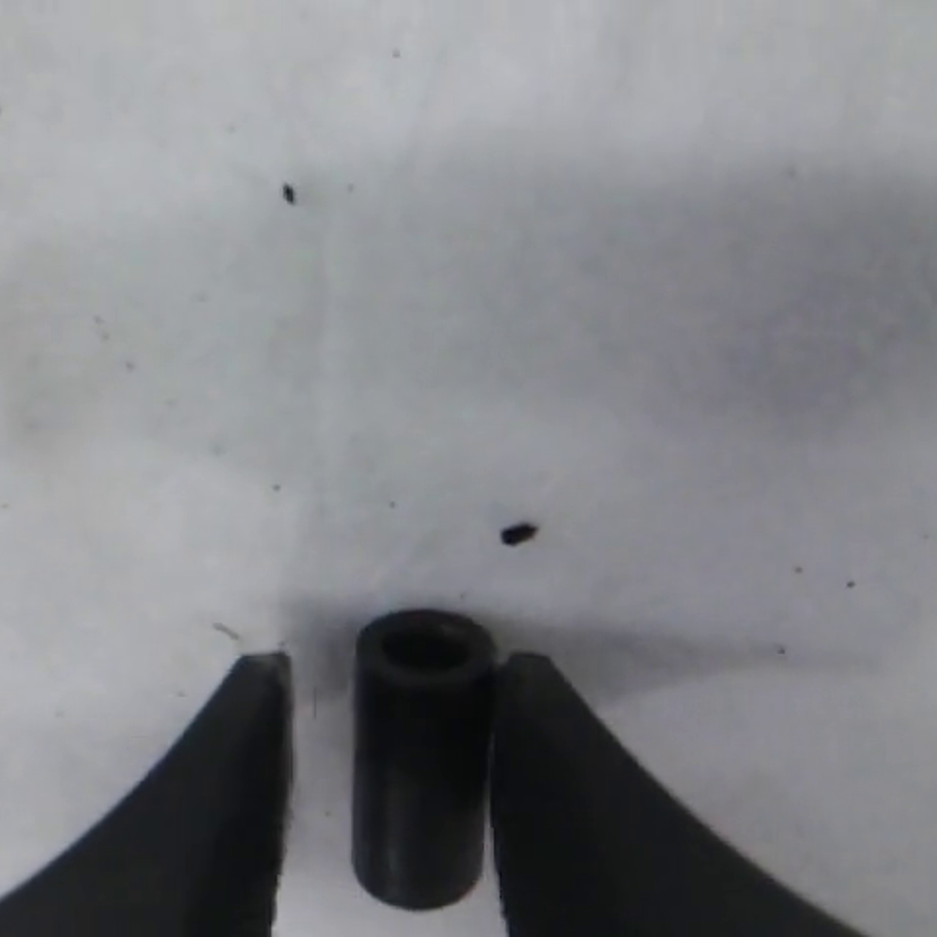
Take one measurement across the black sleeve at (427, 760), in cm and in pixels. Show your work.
True span ≈ 1.5 cm
Edge pixels: (354, 759), (487, 761)
Span in pixels = sqrt((487 - 354)^2 + (761 - 759)^2) = 133 px
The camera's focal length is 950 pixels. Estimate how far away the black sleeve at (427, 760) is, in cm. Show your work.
Distance from the camera = focal length * true span / span in pixels = 950 * 1.5 / 133 = 10.7 cm
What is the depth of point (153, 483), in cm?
12.5
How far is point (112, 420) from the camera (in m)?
0.121
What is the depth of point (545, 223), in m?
0.109
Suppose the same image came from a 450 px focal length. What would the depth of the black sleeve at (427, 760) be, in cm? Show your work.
Distance from the camera = focal length * true span / span in pixels = 450 * 1.5 / 133 = 5.1 cm
